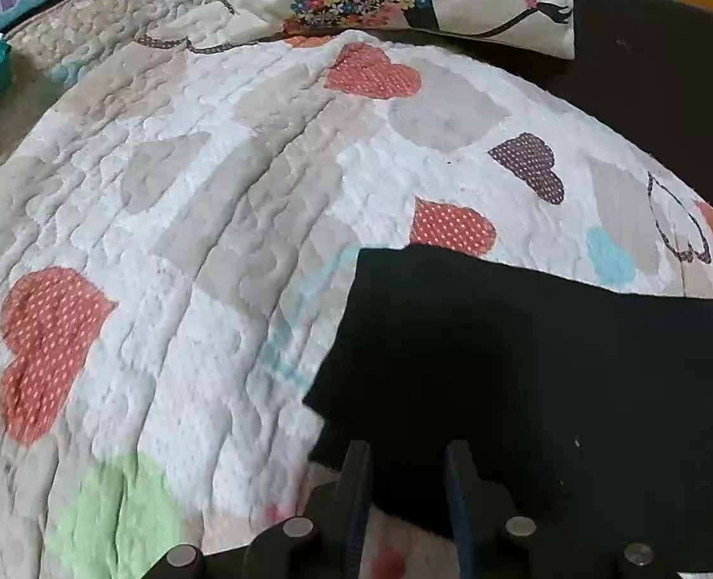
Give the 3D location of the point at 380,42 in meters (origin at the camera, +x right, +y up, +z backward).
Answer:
(0.015, 0.256, -0.344)

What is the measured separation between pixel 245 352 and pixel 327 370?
4.2 centimetres

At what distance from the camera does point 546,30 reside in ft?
1.071

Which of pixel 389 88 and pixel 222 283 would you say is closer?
pixel 222 283

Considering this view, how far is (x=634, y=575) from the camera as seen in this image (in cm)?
4.4

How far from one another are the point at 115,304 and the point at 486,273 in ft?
0.684

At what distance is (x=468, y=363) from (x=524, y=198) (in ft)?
0.490

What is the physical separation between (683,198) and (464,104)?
29.3 cm

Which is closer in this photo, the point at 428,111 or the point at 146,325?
the point at 146,325

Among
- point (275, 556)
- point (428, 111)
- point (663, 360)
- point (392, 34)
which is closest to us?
point (275, 556)

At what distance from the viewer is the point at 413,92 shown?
1.028ft

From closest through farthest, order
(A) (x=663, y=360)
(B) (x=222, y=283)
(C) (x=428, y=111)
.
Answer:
(B) (x=222, y=283), (A) (x=663, y=360), (C) (x=428, y=111)

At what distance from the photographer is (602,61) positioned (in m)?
0.360

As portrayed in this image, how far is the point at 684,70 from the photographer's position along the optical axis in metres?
0.300

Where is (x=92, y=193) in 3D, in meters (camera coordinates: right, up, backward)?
(-0.171, 0.068, -0.205)

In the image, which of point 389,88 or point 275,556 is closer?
point 275,556

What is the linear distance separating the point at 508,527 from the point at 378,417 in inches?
4.62

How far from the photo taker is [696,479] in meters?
0.162

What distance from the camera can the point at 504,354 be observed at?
198mm

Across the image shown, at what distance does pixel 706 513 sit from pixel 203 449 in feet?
1.029

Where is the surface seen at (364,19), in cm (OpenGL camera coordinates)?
(-0.3, 26.4, -31.4)

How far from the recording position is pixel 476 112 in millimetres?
316

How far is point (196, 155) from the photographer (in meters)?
0.218
